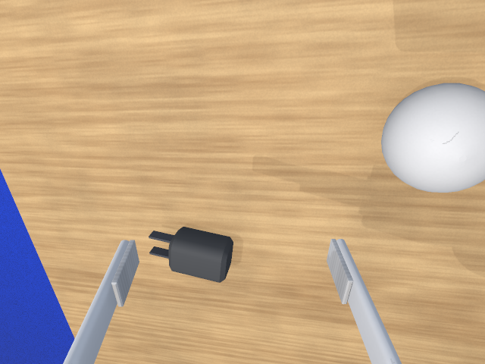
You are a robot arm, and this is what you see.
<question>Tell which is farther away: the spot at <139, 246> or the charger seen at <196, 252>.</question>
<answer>the spot at <139, 246></answer>
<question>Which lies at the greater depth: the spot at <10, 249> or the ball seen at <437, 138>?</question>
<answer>the spot at <10, 249></answer>
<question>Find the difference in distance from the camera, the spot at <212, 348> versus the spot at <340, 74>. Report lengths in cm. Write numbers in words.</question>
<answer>eleven centimetres</answer>
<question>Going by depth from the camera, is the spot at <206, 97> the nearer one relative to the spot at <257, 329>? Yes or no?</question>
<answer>yes</answer>
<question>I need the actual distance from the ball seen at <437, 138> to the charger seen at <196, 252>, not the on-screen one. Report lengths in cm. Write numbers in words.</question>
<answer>thirteen centimetres</answer>
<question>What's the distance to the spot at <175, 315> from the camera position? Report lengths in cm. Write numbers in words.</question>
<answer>twenty-four centimetres</answer>
